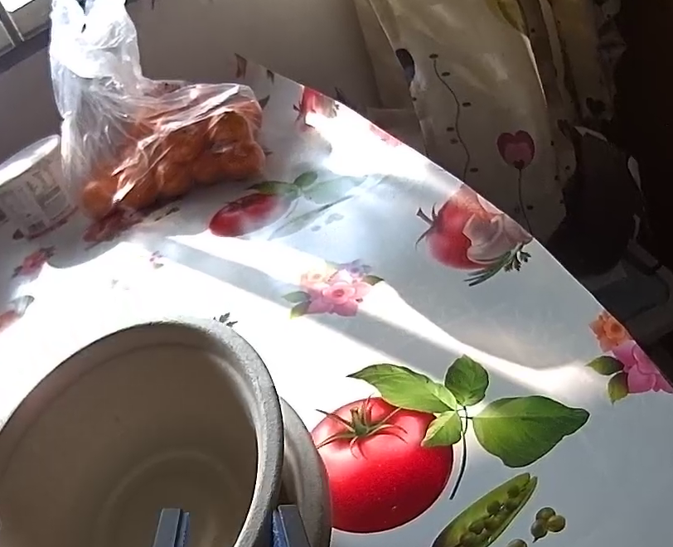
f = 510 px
- the spot at pixel (556, 156) depth (from camera): 52.6 cm
- 3D distance between the spot at pixel (297, 266) and the spot at pixel (470, 150): 31.1 cm
- depth to the spot at pixel (364, 34): 73.4 cm
- depth reading for the spot at pixel (310, 10): 71.9 cm
- depth excess of the spot at pixel (470, 150) over the spot at pixel (297, 266): 21.6 cm
- depth to the spot at pixel (622, 156): 66.3 cm
- the spot at pixel (591, 310) observed depth: 23.8 cm
